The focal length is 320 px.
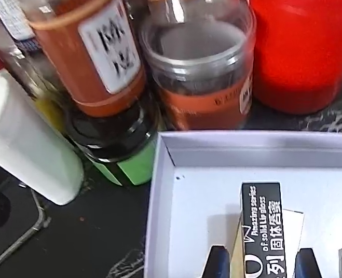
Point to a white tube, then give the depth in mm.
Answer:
(20, 139), 213 mm

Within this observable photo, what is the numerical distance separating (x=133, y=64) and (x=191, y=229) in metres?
0.136

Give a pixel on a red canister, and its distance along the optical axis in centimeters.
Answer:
[309,20], 18.9 centimeters

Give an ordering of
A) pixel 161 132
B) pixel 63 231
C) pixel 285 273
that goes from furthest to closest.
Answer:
pixel 63 231
pixel 161 132
pixel 285 273

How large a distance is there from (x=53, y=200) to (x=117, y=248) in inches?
3.07

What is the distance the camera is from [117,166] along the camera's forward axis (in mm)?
249

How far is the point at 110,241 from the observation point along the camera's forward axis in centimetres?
26.7

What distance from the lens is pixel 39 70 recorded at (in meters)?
0.246

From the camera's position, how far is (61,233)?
280mm

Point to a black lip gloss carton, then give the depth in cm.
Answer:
[267,268], 17.2 cm

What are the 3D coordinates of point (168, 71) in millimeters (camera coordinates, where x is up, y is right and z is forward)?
(45, -3, 212)

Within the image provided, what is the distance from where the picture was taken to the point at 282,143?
0.230 metres

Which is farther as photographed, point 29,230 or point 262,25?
point 29,230

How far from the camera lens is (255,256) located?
17.7 cm

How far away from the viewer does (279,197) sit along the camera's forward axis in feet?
0.631

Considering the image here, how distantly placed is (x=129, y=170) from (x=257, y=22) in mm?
151

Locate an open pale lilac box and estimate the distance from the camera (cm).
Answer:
[286, 146], 23.3 cm

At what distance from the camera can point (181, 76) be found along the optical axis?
0.700 feet

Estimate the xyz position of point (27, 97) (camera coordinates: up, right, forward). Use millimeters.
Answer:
(33, -112, 228)

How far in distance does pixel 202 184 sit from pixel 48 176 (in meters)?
0.132

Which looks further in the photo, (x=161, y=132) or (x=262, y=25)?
(x=161, y=132)
